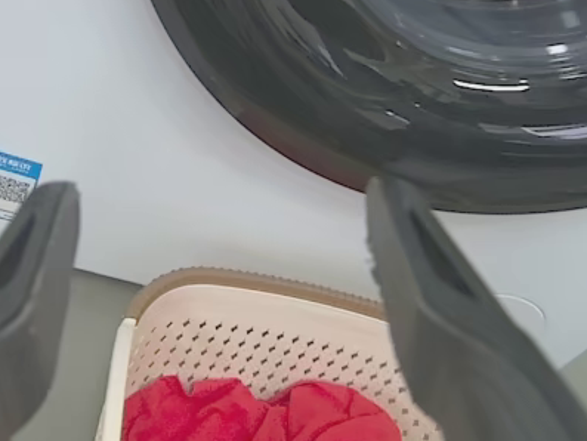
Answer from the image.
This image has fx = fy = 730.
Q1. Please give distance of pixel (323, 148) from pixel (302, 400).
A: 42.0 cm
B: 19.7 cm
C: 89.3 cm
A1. B

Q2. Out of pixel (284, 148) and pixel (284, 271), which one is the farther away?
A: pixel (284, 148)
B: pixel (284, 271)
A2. B

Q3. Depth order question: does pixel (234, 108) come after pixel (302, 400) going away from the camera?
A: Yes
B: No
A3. B

